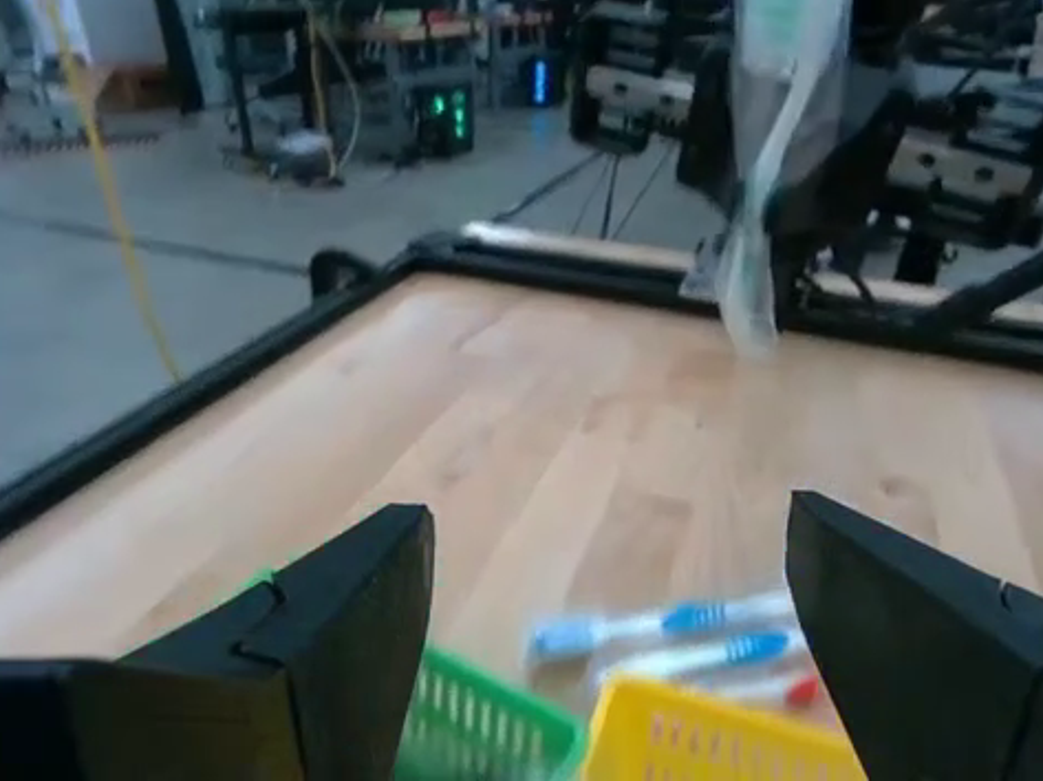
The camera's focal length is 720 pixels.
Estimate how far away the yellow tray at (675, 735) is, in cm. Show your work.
Actual span ≈ 7.6 cm
Edges: (594, 730), (819, 730)
Apparent span = 819 − 594 = 225 px
Depth = focal length × actual span / apparent span = 720 × 7.6 / 225 = 24.3 cm
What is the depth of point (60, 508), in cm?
41.1
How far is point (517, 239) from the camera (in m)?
0.82
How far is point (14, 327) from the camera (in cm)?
255.2
